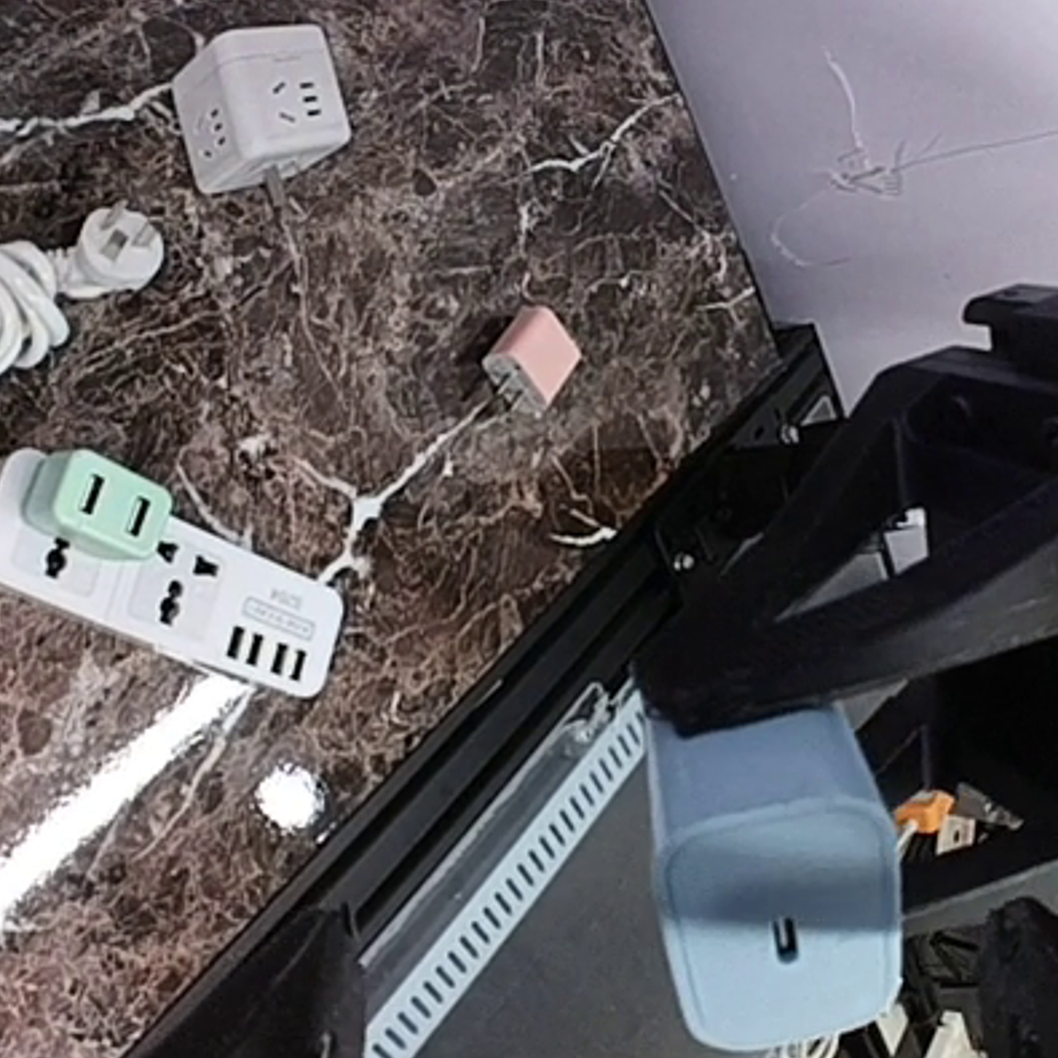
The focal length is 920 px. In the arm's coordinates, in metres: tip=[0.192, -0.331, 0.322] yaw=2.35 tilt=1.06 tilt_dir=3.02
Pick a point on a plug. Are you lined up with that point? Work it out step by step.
Plug: pixel (103, 510)
Where the gripper would land, going straight down: (675, 960)
Error right in the image ≈ 0.018 m, ignoring height (the point only appears left of the landing spot because of the viewpoint)
Error up in the image ≈ 0.069 m
Image right, in the arm's axes = (cos(yaw), sin(yaw)) = (cos(2.35), sin(2.35)) = (-0.703, 0.711)
Image up, in the arm's axes = (-sin(yaw), cos(yaw)) = (-0.711, -0.703)
Move = error right · image right + error up · image up = 0.018 · (-0.703, 0.711) + 0.069 · (-0.711, -0.703) = (-0.062, -0.036) m
Target = tip + move = (0.192, -0.331) + (-0.062, -0.036) = (0.130, -0.367) m
Distance to move = √((-0.062)² + (-0.036)²) = 0.072 m
Lined up (within 0.02 m)? 0.072 ≥ 0.02, so no
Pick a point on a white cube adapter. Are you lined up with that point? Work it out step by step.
White cube adapter: pixel (258, 97)
Where the gripper would land, going straight down: (675, 960)
Error right in the image ≈ 0.065 m, ignoring height (the point only appears left of the landing spot because of the viewpoint)
Error up in the image ≈ 0.241 m
Image right, in the arm's axes = (cos(yaw), sin(yaw)) = (cos(2.35), sin(2.35)) = (-0.703, 0.711)
Image up, in the arm's axes = (-sin(yaw), cos(yaw)) = (-0.711, -0.703)
Move = error right · image right + error up · image up = 0.065 · (-0.703, 0.711) + 0.241 · (-0.711, -0.703) = (-0.217, -0.123) m
Target = tip + move = (0.192, -0.331) + (-0.217, -0.123) = (-0.025, -0.454) m
Distance to move = √((-0.217)² + (-0.123)²) = 0.249 m
Lined up (within 0.02 m)? 0.249 ≥ 0.02, so no
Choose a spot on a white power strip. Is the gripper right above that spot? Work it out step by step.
White power strip: pixel (210, 603)
Where the gripper would land, going straight down: (675, 960)
Error right in the image ≈ 0.080 m, ignoring height (the point only appears left of the landing spot because of the viewpoint)
Error up in the image ≈ 0.042 m
Image right, in the arm's axes = (cos(yaw), sin(yaw)) = (cos(2.35), sin(2.35)) = (-0.703, 0.711)
Image up, in the arm's axes = (-sin(yaw), cos(yaw)) = (-0.711, -0.703)
Move = error right · image right + error up · image up = 0.080 · (-0.703, 0.711) + 0.042 · (-0.711, -0.703) = (-0.086, 0.027) m
Target = tip + move = (0.192, -0.331) + (-0.086, 0.027) = (0.106, -0.304) m
Distance to move = √((-0.086)² + 0.027²) = 0.090 m
Lined up (within 0.02 m)? 0.090 ≥ 0.02, so no
